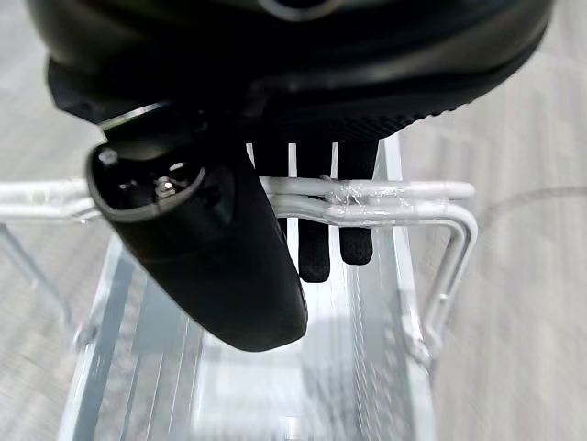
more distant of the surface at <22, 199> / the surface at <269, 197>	the surface at <22, 199>
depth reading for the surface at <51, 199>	14.9 centimetres
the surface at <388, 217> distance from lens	10.5 centimetres
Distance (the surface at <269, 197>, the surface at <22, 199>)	15.3 centimetres
